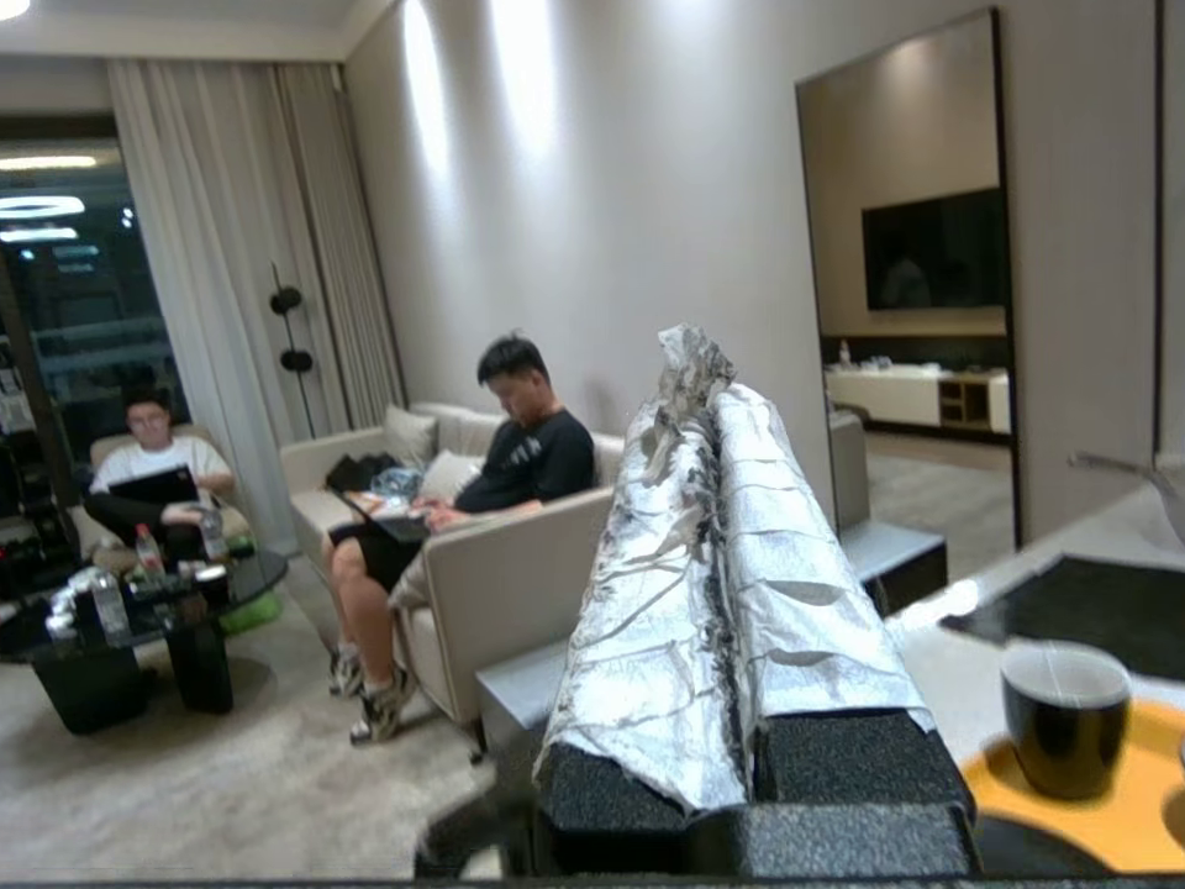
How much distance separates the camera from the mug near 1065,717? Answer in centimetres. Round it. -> 60 cm
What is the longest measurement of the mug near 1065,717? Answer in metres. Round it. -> 0.12 m
